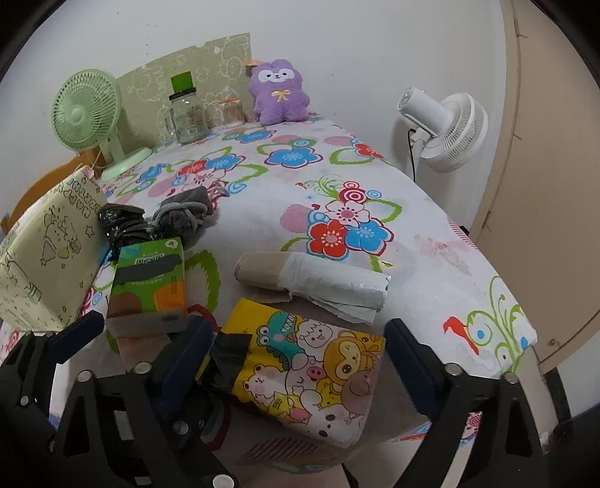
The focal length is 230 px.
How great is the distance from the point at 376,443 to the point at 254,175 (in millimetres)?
286

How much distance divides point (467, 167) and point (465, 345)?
3.589ft

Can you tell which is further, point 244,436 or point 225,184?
point 225,184

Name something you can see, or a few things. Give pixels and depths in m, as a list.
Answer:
- yellow cartoon tissue pack (311, 360): 0.089 m
- flowered bedsheet (375, 180): 0.238 m
- white fan (446, 127): 0.478 m
- cardboard core (315, 281): 0.127 m

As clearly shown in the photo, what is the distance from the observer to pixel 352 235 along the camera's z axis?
0.18 meters

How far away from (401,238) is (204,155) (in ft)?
1.22

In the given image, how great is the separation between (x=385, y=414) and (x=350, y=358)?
3.9 centimetres

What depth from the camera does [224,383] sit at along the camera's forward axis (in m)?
0.09

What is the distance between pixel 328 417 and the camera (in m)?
0.07

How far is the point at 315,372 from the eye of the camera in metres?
0.09

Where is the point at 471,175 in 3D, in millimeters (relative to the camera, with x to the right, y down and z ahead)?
(841, -397, 831)

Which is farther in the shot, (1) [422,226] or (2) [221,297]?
(1) [422,226]

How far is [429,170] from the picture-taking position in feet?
2.67

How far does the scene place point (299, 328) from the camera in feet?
0.33

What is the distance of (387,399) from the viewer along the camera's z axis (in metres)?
0.09

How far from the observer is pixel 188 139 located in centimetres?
46.7

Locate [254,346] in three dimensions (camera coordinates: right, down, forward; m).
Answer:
(-0.019, 0.039, 0.095)

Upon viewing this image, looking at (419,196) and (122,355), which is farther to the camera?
(419,196)
